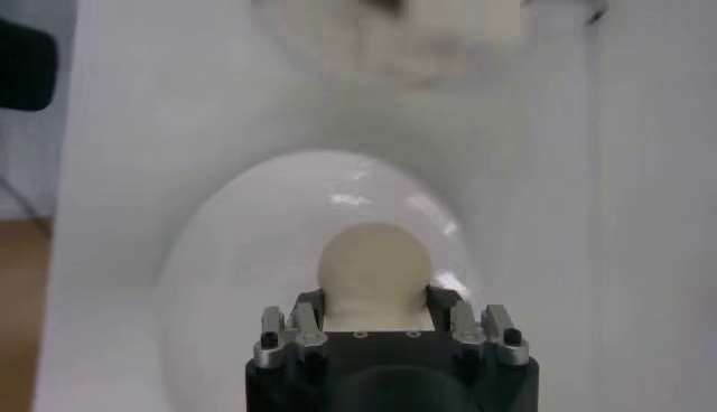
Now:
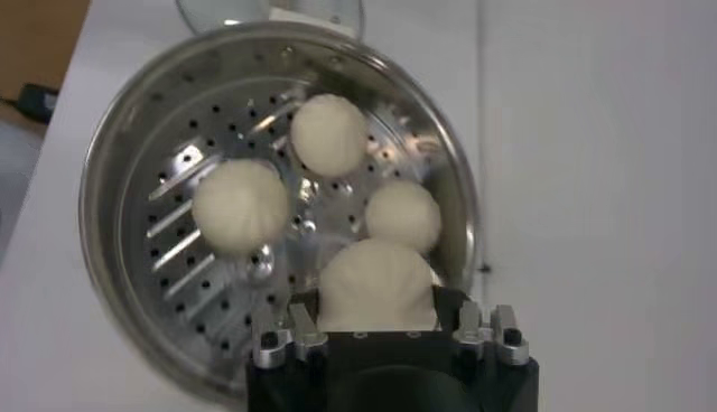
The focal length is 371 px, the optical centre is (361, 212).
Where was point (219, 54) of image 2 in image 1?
out of view
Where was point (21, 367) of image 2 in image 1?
[124, 64]
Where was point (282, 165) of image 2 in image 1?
out of view
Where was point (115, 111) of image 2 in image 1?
out of view
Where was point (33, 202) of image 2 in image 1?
out of view
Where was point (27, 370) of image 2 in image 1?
[130, 68]
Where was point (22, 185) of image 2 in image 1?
[70, 17]
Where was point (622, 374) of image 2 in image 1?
out of view
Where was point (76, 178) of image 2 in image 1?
out of view
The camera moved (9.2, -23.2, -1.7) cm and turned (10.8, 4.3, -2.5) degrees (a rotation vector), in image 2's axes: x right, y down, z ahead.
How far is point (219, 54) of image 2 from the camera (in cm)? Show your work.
Match in image 1: out of view, so can't triangulate
Depth by eye ≈ 29.5 cm
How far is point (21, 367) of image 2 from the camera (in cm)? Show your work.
Match in image 1: (124, 64)
Lens distortion: small
With the camera's turn undone = (124, 64) rotated by (-10.8, -4.3, 2.5) degrees = (104, 125)
Disparity in y = 125 - 367 = -242 px
Pixels from centre = 125 - 212 = -87 px
Depth = (focal length * move down - pixels from centre * move ahead) / disparity = (371 * (-23.2) - (-87) * (-1.7)) / (-242) = (-8607.2 - 147.9) / (-242) = -8755.1 / (-242) = 36.2 cm
